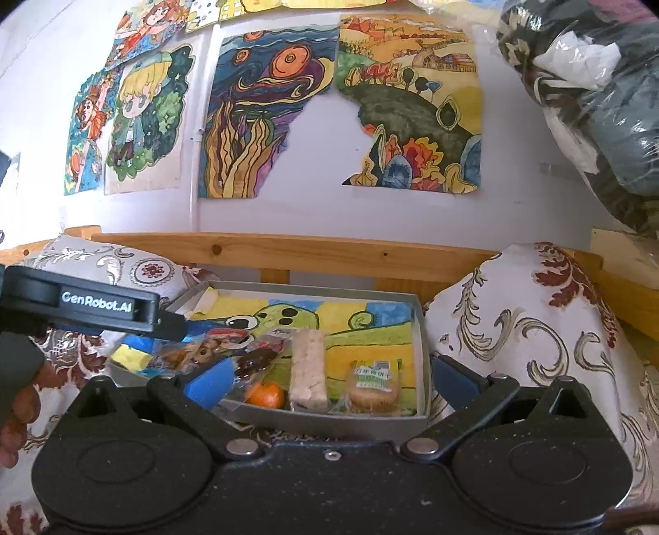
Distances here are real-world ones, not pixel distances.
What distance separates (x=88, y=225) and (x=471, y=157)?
2.827 feet

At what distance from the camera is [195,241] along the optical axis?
515mm

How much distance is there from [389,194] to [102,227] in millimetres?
707

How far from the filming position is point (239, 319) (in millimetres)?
449

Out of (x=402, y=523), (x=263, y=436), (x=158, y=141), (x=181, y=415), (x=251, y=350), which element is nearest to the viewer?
(x=402, y=523)

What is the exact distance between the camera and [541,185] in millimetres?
452

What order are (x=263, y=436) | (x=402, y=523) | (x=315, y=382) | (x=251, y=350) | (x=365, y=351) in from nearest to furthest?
1. (x=402, y=523)
2. (x=263, y=436)
3. (x=315, y=382)
4. (x=251, y=350)
5. (x=365, y=351)

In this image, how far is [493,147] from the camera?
0.456 meters

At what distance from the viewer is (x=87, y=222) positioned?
636 mm

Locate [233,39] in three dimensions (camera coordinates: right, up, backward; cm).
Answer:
(-21.4, 52.1, -47.7)

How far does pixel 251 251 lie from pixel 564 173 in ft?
1.975

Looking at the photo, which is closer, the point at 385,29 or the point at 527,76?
the point at 527,76

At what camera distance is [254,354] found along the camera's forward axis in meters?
0.301

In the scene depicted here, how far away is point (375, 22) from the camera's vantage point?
0.431 m

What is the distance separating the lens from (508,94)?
0.423 meters

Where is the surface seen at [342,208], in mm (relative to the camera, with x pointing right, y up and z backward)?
(16, 132, -530)

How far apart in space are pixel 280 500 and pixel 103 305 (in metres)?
0.114

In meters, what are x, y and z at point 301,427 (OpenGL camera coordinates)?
(-0.027, -0.124, -0.243)

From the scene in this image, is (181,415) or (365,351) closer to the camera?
(181,415)

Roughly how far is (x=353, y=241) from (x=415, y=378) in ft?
0.785

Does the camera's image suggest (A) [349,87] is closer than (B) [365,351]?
No

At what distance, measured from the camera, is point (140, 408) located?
71 mm

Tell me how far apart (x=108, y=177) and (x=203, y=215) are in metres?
0.334
